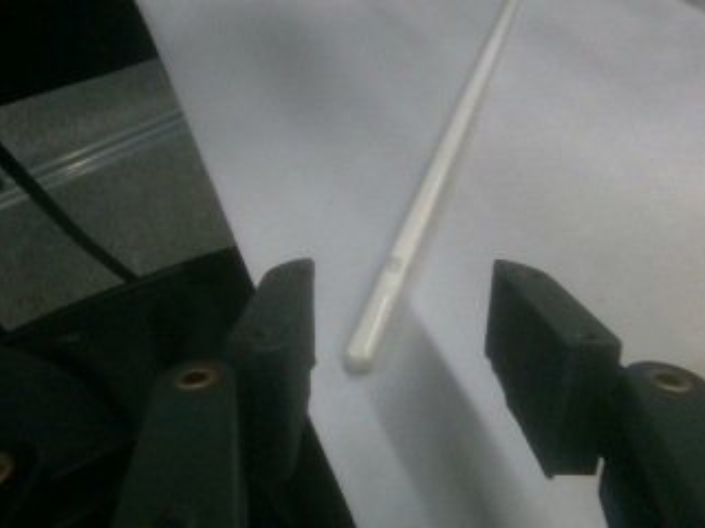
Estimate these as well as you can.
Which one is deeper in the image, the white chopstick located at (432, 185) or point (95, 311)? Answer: point (95, 311)
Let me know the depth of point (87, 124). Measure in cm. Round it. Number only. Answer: 120
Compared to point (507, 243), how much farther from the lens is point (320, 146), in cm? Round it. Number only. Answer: 3
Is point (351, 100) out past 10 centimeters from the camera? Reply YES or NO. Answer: YES
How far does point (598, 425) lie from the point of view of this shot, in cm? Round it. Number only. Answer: 7
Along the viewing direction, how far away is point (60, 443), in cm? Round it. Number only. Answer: 17
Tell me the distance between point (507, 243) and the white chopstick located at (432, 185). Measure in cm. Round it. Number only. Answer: 3
